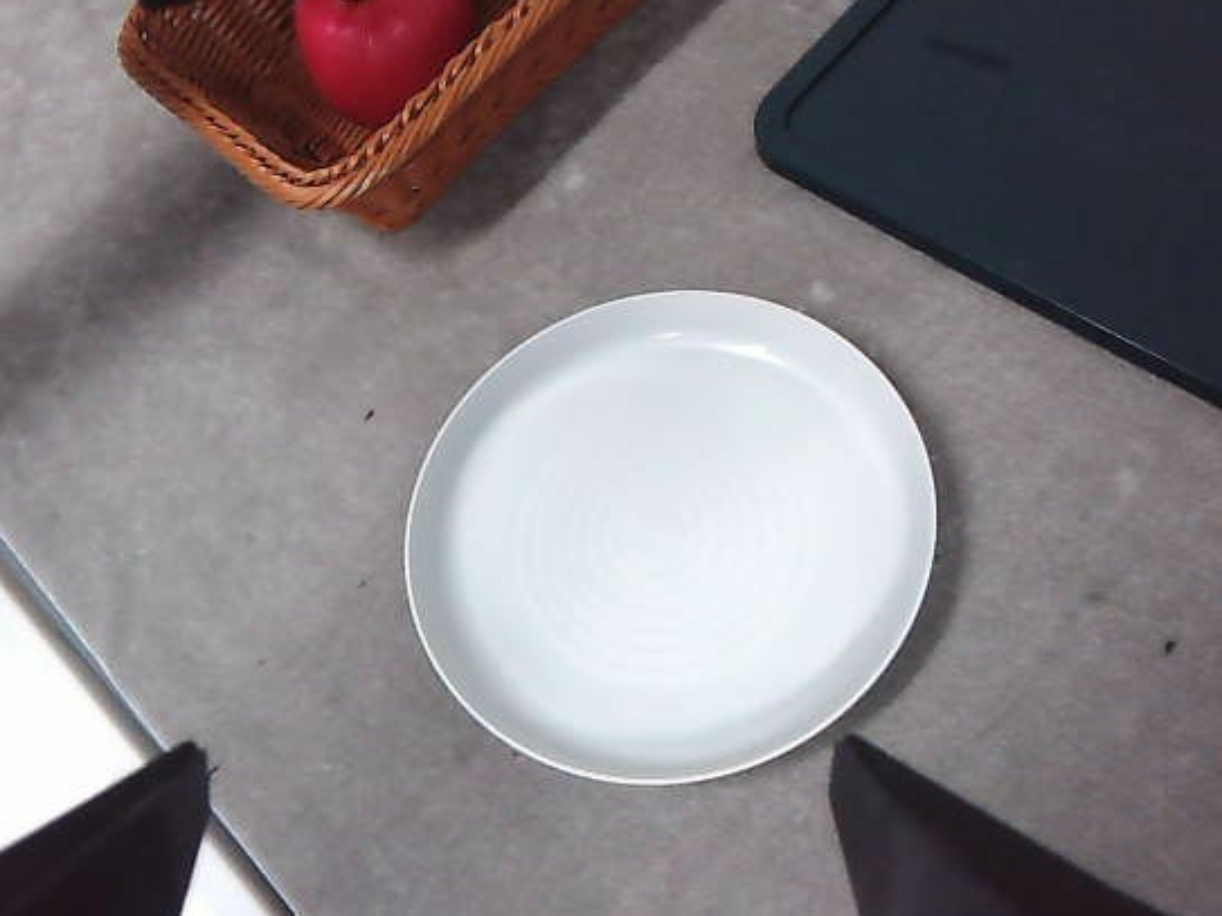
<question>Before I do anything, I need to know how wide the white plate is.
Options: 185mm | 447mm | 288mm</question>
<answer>185mm</answer>
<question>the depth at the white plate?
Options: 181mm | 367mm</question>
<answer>367mm</answer>
